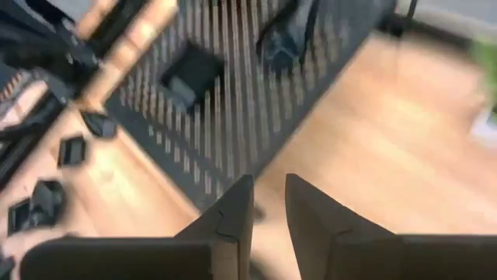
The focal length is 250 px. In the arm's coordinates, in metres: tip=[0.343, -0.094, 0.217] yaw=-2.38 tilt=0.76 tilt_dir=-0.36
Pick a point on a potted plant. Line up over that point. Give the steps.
Potted plant: pixel (485, 50)
Spot straight below the gripper: (326, 208)
Gap right in the image ≈ 0.193 m
Gap up in the image ≈ 0.171 m
Image right, in the arm's axes = (cos(yaw), sin(yaw)) = (cos(-2.38), sin(-2.38)) = (-0.724, -0.690)
Image up, in the arm's axes = (-sin(yaw), cos(yaw)) = (0.690, -0.724)
Move = gap right · image right + gap up · image up = 0.193 · (-0.724, -0.690) + 0.171 · (0.690, -0.724) = (-0.022, -0.257) m
Target = tip + move = (0.343, -0.094) + (-0.022, -0.257) = (0.321, -0.351) m
Distance to move = √((-0.022)² + (-0.257)²) = 0.258 m
Lined up before moving (within 0.02 m)? 0.258 ≥ 0.02, so no
